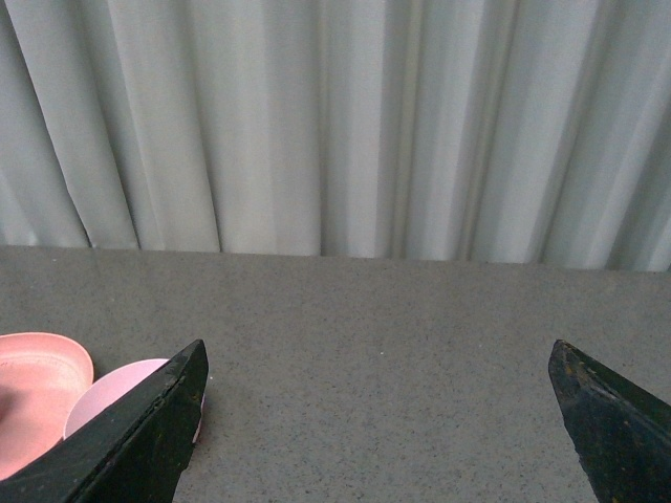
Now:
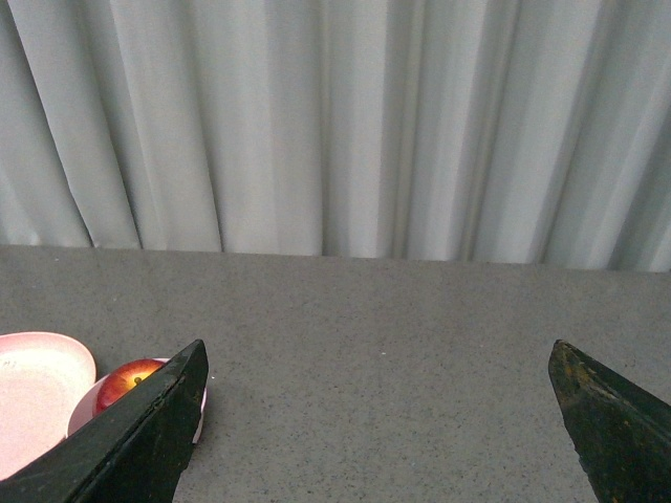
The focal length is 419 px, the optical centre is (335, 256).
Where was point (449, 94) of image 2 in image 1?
[447, 94]
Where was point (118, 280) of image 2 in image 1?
[117, 280]
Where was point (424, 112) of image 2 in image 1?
[421, 112]
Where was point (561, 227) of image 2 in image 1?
[559, 227]
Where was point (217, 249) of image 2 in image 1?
[215, 250]
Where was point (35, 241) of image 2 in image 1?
[33, 242]
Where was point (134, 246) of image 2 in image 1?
[132, 247]
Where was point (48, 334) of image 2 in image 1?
[46, 335]
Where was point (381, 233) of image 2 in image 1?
[379, 233]
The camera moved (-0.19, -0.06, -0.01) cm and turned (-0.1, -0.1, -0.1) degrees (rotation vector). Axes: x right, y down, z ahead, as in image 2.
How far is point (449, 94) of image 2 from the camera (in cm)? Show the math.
Same point in image 1: (447, 94)
Lens distortion: small
Corrected for the turn = (447, 94) rotated by (0.1, 0.1, 0.1) degrees = (448, 93)
Shift in x = 448 - 449 = -1 px, too small to triangulate
Depth by eye: about 59.7 cm
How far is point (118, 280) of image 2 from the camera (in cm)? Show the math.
Same point in image 1: (117, 280)
Lens distortion: small
Corrected for the turn = (117, 280) rotated by (0.1, 0.1, 0.1) degrees = (118, 279)
Shift in y = 279 - 280 = -1 px, too small to triangulate
Depth by eye: about 65.1 cm
